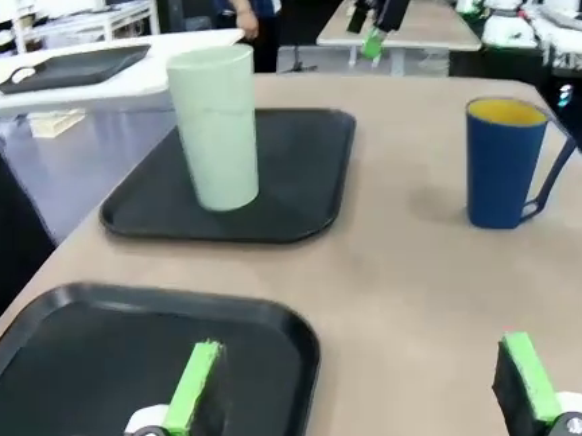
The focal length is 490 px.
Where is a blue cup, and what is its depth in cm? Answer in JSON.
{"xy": [504, 127], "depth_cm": 40.7}
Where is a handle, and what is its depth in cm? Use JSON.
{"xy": [540, 201], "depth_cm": 48.6}
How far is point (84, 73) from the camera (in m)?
1.024
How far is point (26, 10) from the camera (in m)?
3.242
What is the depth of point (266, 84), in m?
0.893
